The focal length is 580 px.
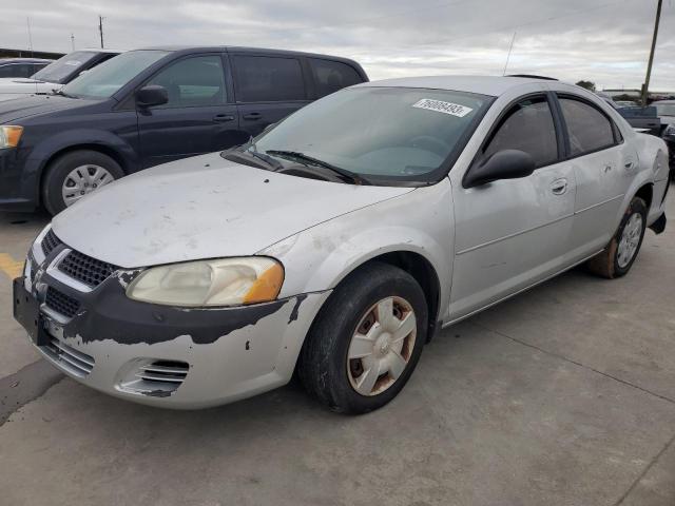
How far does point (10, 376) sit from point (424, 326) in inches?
80.0

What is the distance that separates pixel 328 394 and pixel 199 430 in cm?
58

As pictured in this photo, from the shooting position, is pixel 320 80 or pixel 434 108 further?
pixel 320 80

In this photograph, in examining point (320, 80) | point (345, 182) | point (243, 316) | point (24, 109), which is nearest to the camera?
point (243, 316)

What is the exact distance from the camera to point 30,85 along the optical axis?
7414 millimetres

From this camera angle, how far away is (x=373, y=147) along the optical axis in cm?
299

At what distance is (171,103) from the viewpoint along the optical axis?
18.3 feet

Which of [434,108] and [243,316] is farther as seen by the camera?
[434,108]

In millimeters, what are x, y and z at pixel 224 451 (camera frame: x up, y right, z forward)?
(-803, -458, 2326)

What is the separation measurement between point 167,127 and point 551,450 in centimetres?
448

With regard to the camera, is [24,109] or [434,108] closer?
[434,108]

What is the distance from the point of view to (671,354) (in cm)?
327

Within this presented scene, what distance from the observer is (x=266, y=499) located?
2070 mm

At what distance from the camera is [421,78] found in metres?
3.63

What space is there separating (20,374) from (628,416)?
2901 millimetres

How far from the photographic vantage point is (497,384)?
2893mm

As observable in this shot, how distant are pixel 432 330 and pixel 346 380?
64cm

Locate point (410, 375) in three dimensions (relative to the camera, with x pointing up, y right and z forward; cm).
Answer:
(-60, 36, 281)

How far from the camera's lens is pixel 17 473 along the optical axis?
7.07 feet

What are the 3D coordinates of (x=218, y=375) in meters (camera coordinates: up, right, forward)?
(-0.45, -0.43, 2.11)

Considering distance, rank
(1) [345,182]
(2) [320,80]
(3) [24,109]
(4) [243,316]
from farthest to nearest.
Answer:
(2) [320,80] → (3) [24,109] → (1) [345,182] → (4) [243,316]

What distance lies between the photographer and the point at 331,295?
7.64ft

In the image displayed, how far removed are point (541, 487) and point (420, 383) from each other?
0.83 meters
